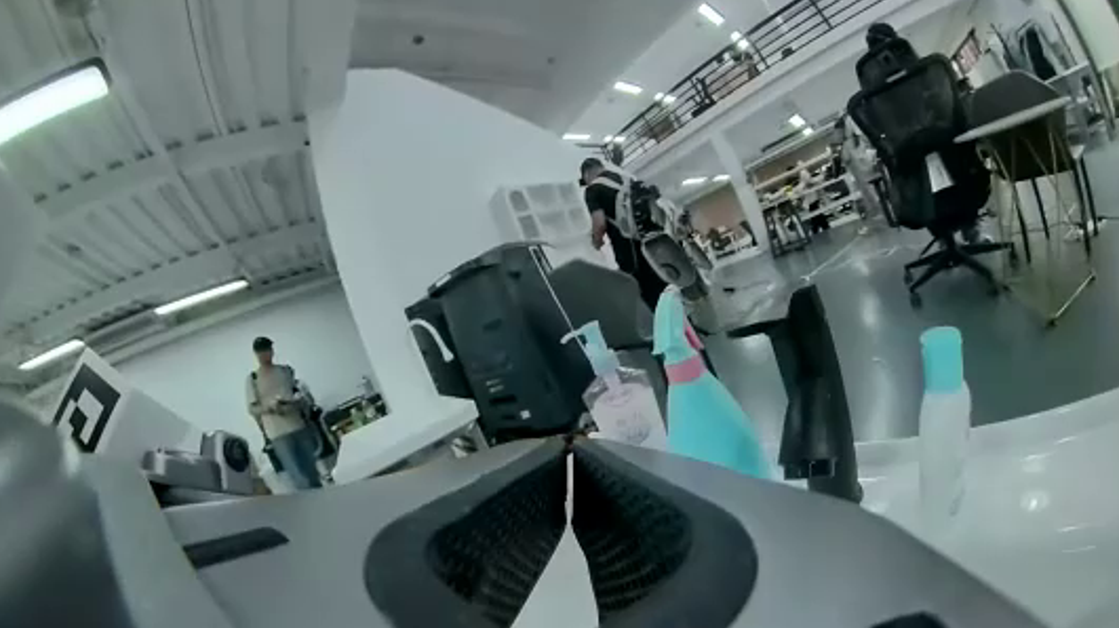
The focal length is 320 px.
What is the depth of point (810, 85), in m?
4.001
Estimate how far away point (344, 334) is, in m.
3.757
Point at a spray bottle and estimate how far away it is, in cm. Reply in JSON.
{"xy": [622, 403], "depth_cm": 31.5}
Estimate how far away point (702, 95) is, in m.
5.500
